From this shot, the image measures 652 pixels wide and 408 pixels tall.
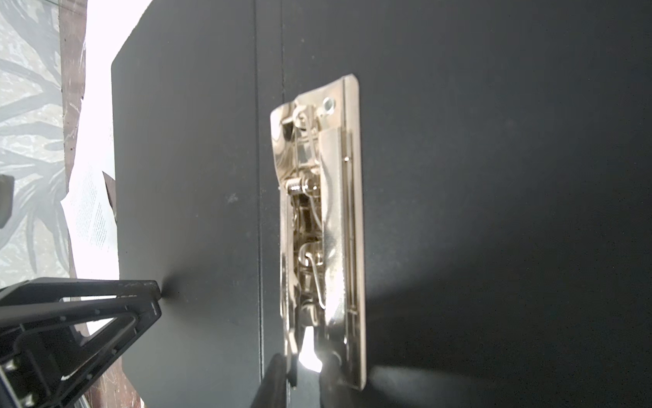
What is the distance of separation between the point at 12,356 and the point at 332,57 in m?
0.200

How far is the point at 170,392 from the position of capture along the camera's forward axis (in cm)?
17.8

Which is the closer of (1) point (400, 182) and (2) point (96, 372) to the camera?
(1) point (400, 182)

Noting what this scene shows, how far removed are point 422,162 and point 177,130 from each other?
15.6 cm

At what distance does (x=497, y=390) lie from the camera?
66 mm

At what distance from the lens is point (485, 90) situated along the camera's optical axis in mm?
68

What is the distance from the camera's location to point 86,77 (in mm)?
338

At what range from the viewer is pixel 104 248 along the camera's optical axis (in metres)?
0.294

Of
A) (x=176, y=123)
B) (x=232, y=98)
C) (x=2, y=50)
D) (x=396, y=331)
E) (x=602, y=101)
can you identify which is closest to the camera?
(x=602, y=101)

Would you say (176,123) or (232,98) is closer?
(232,98)

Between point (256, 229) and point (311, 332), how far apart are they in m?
0.050

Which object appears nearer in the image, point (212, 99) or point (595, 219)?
point (595, 219)

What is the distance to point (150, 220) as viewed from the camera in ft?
0.642

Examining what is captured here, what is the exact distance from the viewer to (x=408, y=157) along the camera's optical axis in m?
0.078

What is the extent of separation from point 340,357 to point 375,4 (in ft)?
0.342

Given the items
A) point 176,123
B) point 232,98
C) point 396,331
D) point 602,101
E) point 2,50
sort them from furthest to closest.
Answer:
point 2,50 > point 176,123 > point 232,98 > point 396,331 > point 602,101

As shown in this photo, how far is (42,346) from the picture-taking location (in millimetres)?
125

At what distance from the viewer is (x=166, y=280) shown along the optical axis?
0.178m

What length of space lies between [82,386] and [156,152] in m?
0.145

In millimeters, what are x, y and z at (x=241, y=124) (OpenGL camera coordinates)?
(-41, 36, -124)

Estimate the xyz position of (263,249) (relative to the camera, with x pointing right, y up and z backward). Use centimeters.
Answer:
(-2.9, -2.0, -11.6)

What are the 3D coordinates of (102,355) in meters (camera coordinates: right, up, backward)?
(-0.134, -0.085, -0.140)
